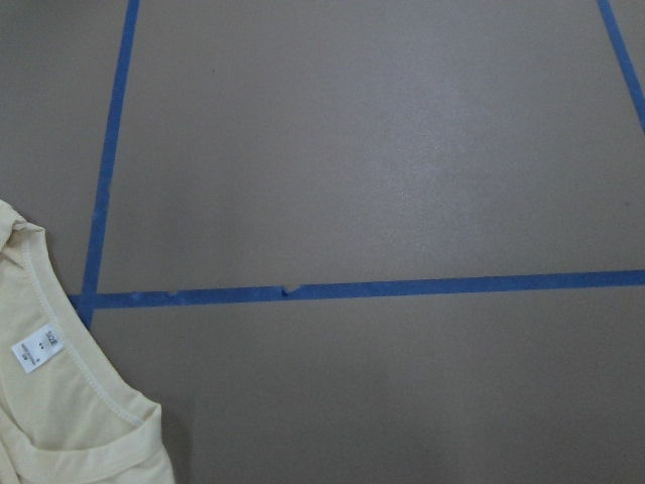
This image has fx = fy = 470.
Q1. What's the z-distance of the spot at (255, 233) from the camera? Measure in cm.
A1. Around 31.6 centimetres

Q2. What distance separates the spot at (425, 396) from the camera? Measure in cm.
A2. Around 27.3 centimetres

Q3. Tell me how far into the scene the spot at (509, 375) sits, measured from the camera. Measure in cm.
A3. Around 27.6 centimetres

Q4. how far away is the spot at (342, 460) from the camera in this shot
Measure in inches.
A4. Around 10.3 inches

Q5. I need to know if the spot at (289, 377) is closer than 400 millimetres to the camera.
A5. Yep

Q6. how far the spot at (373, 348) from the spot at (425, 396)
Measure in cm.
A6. Around 4.1 centimetres

